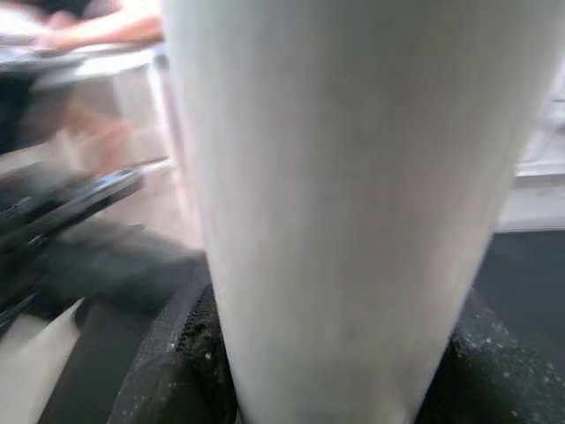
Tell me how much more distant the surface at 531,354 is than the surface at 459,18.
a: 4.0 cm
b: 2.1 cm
b
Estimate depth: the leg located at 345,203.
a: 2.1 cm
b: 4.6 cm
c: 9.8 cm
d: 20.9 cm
b
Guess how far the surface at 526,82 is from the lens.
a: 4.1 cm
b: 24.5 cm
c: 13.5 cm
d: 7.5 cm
a
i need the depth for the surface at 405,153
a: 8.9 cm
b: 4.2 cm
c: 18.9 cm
b
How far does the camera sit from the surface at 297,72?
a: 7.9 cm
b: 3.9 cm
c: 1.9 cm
b
